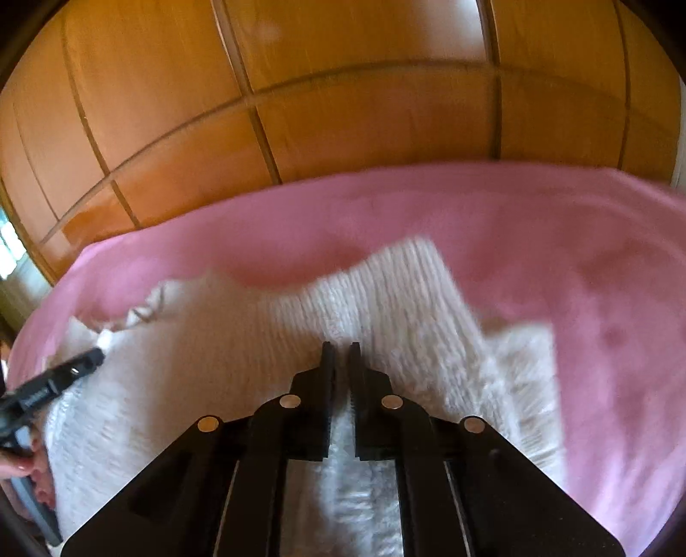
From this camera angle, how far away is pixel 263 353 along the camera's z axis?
0.13 meters

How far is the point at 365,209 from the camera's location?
11.37 inches

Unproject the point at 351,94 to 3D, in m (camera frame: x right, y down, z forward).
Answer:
(0.013, -0.281, 0.319)

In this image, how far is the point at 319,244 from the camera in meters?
0.25

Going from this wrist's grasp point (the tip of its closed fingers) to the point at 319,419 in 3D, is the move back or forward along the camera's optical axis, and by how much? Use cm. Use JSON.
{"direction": "back", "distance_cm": 5.5}

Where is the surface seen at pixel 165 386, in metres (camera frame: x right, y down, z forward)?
(-0.107, 0.061, 0.127)

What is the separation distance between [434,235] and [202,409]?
222mm

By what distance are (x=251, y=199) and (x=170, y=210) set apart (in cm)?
21.7

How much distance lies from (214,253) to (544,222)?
1.228ft

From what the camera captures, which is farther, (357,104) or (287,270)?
(357,104)

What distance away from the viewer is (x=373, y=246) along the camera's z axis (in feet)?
0.77

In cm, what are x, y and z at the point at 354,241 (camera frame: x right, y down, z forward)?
(1.1, -4.2, 24.6)

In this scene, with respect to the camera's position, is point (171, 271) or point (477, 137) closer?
point (171, 271)

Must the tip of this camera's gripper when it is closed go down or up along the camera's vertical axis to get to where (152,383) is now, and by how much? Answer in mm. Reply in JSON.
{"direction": "down", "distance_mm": 26}

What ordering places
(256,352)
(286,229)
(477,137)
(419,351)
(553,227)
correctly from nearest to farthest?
(419,351) → (256,352) → (553,227) → (286,229) → (477,137)

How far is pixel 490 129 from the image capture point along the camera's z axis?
0.34 m

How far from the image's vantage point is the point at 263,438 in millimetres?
61

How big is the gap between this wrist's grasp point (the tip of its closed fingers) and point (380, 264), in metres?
0.06

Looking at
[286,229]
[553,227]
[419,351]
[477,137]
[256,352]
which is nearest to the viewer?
[419,351]

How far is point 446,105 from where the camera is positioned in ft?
1.05

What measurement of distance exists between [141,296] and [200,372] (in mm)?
229

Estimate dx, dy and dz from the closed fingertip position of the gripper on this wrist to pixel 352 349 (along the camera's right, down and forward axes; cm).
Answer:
(0.3, -0.8, -1.4)

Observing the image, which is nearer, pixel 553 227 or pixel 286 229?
pixel 553 227

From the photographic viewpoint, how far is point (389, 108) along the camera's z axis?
332mm

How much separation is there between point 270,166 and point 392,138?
0.672 feet

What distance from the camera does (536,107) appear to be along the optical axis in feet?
0.95

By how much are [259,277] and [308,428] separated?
18.6 centimetres
